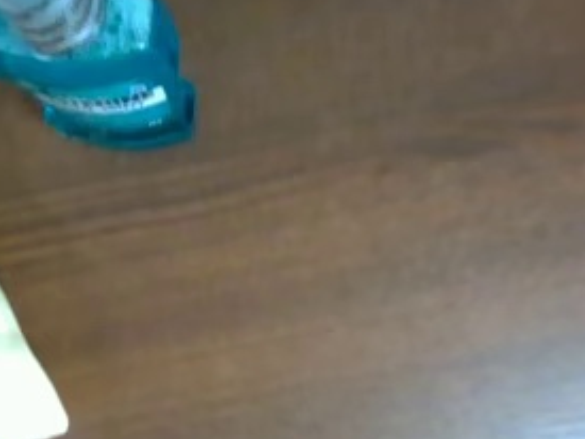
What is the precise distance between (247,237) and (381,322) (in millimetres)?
81

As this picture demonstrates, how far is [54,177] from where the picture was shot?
0.363 m

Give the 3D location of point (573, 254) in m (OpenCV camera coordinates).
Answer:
(0.136, 0.019, 0.376)

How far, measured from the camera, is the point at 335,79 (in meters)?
0.377

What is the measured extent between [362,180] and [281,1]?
0.104 metres

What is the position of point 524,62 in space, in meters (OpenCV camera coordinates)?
(0.113, -0.078, 0.384)

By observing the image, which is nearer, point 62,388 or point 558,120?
point 62,388

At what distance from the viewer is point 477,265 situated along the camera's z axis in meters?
0.373

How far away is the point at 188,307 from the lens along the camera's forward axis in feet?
1.184

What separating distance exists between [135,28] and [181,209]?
5.51 inches

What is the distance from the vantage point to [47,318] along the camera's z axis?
355 millimetres

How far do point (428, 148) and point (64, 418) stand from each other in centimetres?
23.0

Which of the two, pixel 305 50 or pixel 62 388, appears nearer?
pixel 62 388

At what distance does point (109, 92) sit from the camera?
0.877 ft

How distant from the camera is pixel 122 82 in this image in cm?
26.1

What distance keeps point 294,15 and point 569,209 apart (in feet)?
0.557

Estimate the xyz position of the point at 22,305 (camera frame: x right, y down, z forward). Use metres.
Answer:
(-0.147, 0.046, 0.355)

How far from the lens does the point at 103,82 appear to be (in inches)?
10.08

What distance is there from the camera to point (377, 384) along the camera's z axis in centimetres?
36.4

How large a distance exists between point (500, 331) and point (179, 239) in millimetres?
169
